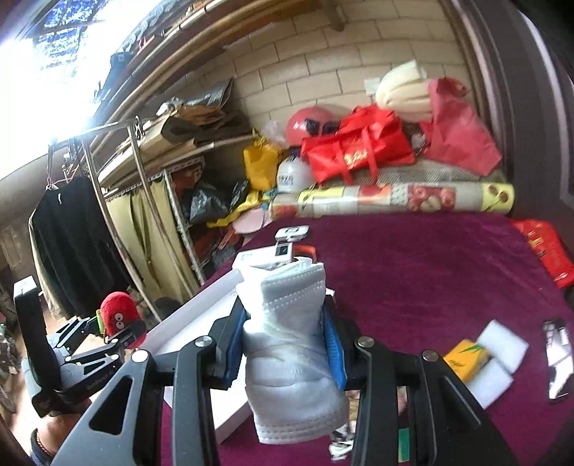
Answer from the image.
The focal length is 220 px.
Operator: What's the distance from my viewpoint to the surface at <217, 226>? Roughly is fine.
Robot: I'd estimate 51 inches.
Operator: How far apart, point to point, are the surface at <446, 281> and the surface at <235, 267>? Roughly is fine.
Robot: Just about 18 inches.
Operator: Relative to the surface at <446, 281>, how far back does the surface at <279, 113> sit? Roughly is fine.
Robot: The surface at <279, 113> is farther by 27 inches.
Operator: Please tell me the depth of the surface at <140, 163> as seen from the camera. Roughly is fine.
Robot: Estimated at 29 inches.
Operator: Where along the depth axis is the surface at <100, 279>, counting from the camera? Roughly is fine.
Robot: Close to 30 inches.
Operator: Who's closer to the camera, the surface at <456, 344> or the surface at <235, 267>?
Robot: Should be the surface at <456, 344>.
